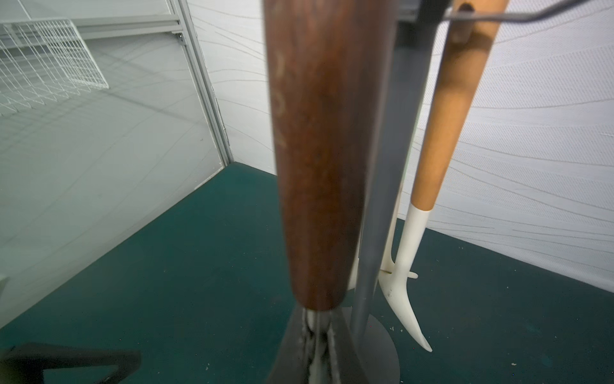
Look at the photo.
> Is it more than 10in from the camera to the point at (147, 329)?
Yes
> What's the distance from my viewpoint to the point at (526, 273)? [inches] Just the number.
17.2
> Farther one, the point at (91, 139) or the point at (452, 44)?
point at (91, 139)
